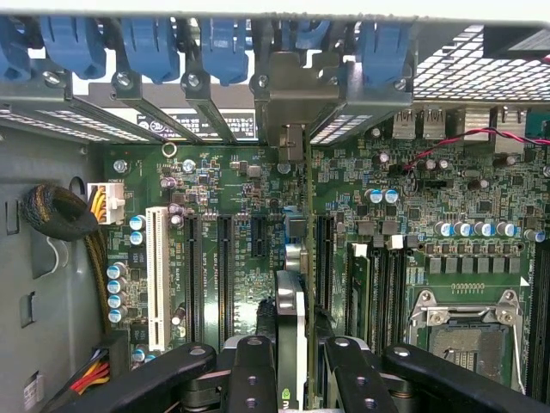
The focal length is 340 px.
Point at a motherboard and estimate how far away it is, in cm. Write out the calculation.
Location: (426, 247)
Edge pixels: (118, 225), (534, 264)
Size in the image = sqrt((534 - 118)**2 + (264 - 225)**2) = 418 px
True size ~ 26.8 cm
Distance from the camera = focal length * true size / size in the image = 340 * 26.8 / 418 = 21.8 cm
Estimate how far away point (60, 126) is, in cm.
14.3
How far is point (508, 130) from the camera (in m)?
0.183
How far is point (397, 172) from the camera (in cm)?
20.9
